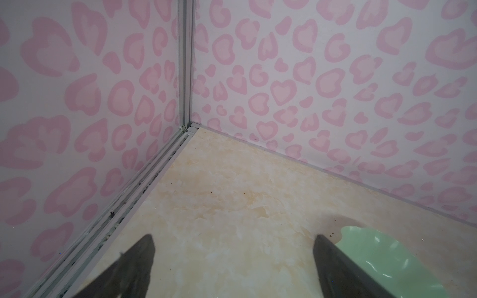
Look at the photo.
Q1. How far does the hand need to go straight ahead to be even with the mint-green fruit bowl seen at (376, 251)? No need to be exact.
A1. Approximately 16 cm.

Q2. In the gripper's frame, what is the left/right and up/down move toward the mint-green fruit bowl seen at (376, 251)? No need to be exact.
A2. Right by 31 cm and down by 26 cm.

